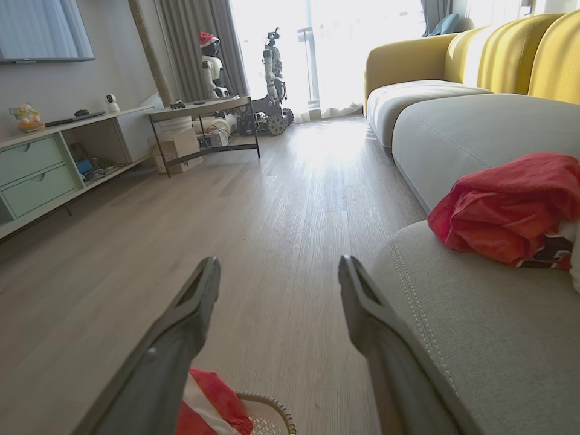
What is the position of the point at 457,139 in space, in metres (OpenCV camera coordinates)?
(0.482, -0.226, 0.888)

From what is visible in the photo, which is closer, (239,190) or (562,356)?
(562,356)

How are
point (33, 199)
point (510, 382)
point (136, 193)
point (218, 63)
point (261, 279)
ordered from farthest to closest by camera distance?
point (218, 63)
point (136, 193)
point (33, 199)
point (261, 279)
point (510, 382)

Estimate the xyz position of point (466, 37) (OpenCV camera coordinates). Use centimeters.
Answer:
(120.7, -123.3, 207.9)

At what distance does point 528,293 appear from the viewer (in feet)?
0.978

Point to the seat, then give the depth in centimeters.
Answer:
(495, 338), 27.2 centimeters

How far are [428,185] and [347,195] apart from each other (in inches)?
19.92

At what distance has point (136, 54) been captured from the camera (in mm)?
2819

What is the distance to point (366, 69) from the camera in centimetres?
265.8

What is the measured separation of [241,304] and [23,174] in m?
1.332

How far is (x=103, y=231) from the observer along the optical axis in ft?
5.102

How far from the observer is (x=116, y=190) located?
2.251 metres

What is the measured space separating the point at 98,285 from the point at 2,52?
154.5cm

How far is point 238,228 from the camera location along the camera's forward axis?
4.432 feet

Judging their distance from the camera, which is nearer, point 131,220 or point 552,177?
point 552,177

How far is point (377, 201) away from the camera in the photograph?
54.97 inches

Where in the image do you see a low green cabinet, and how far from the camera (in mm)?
(23,174), 1379 mm

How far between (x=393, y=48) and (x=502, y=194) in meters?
2.682

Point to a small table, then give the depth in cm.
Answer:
[211, 106], 202.5 cm

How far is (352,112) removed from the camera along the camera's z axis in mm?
3712
